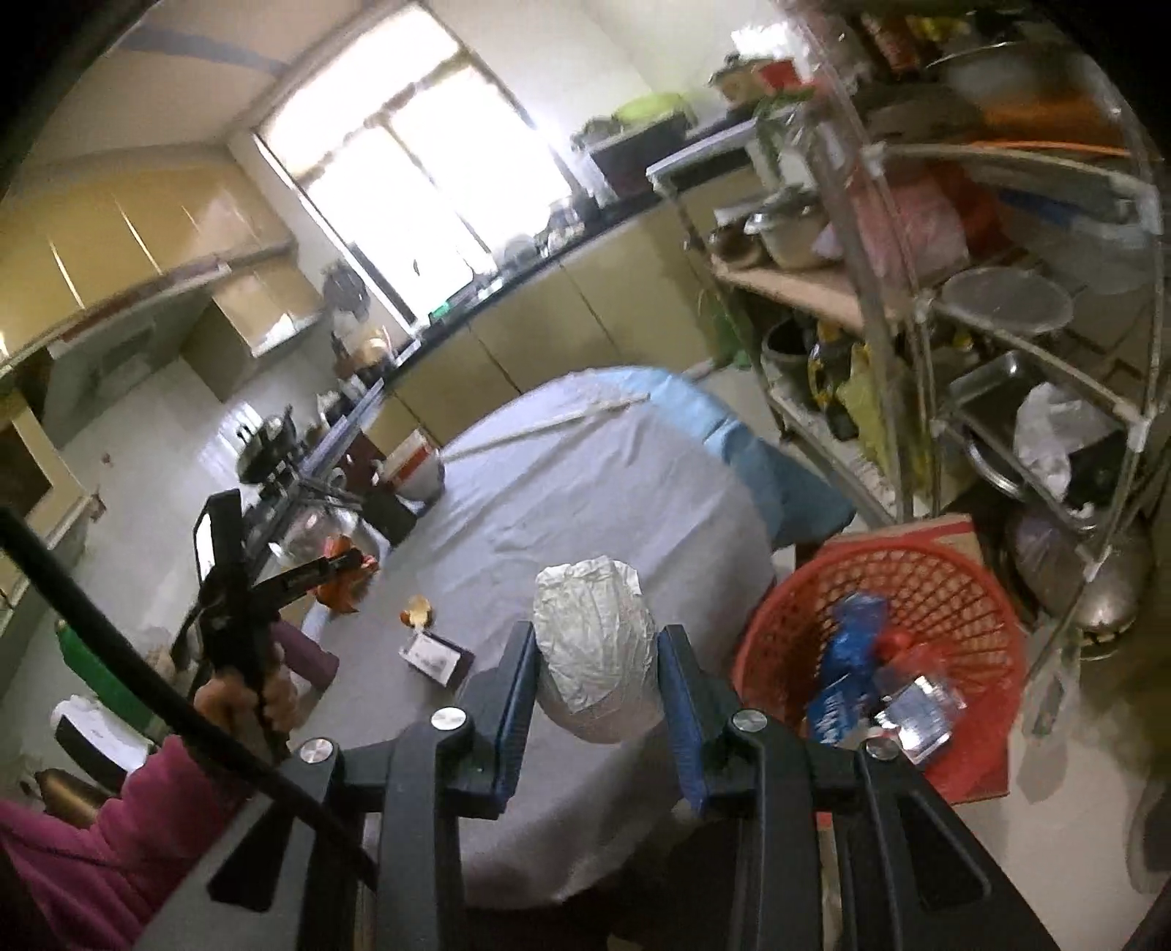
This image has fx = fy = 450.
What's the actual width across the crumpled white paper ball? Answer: Approximately 30 mm.
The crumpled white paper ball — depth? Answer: Approximately 110 mm.
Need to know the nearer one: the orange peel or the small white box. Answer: The small white box.
